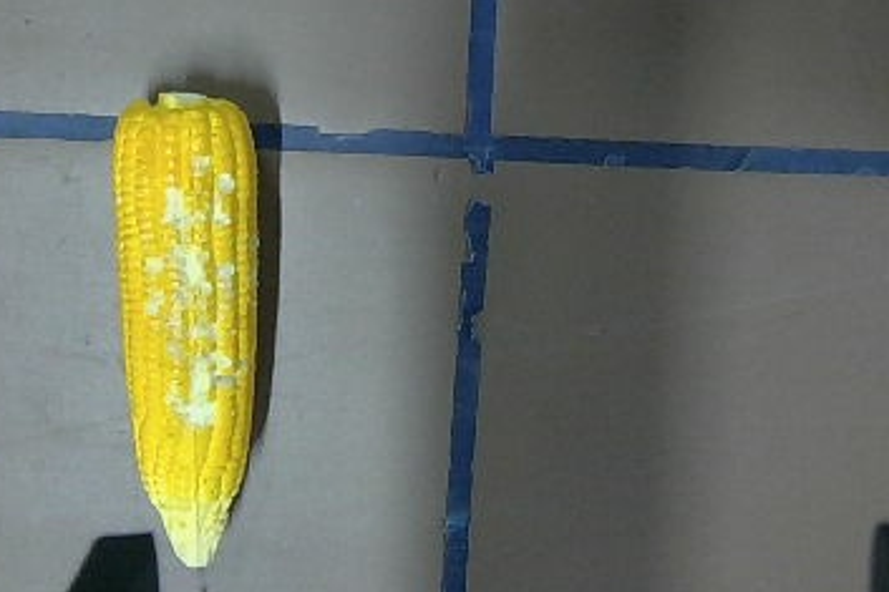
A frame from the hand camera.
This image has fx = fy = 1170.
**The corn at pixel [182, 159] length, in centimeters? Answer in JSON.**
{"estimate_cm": 17.9}

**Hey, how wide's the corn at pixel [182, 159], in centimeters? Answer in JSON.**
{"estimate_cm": 4.6}

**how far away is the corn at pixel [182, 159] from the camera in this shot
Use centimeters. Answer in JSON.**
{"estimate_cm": 40.3}

